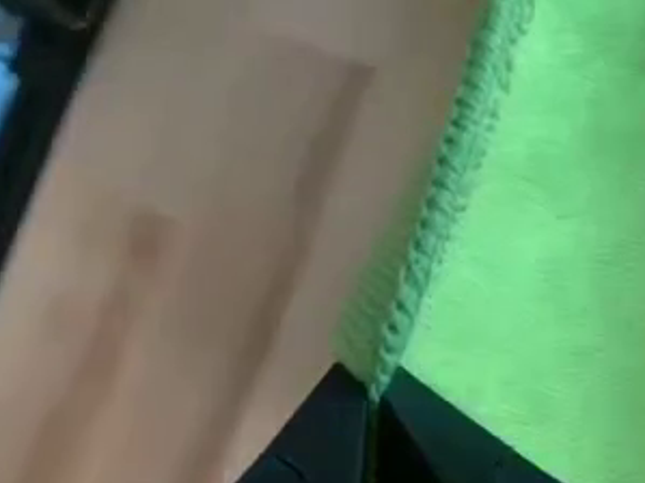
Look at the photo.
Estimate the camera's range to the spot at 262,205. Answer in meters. 0.225 meters
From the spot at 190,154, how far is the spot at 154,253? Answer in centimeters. 3.4 centimeters
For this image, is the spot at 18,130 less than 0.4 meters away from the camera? yes
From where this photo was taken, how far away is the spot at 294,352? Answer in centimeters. 21.8 centimeters
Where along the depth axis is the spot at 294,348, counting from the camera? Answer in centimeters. 21.8 centimeters
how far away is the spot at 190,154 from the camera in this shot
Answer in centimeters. 23.0 centimeters
